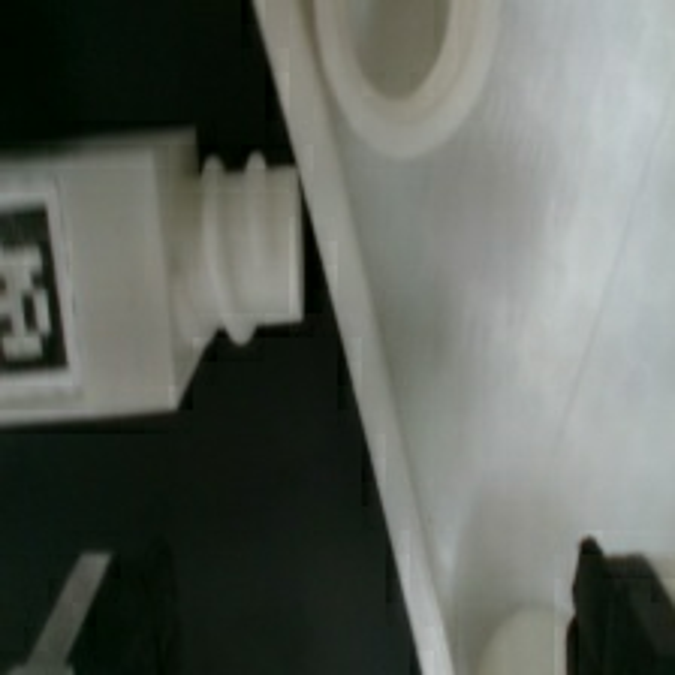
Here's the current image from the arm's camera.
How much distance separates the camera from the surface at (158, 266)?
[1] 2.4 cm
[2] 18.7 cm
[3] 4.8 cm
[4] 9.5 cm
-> 4
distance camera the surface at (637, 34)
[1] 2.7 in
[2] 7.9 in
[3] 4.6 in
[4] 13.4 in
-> 3
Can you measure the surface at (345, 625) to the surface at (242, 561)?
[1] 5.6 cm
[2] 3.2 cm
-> 2
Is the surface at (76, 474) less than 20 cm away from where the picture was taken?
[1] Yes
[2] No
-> 1
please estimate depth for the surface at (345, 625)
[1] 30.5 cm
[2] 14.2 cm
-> 2
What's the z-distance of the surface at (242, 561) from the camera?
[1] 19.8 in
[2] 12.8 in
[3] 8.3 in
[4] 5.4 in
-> 4
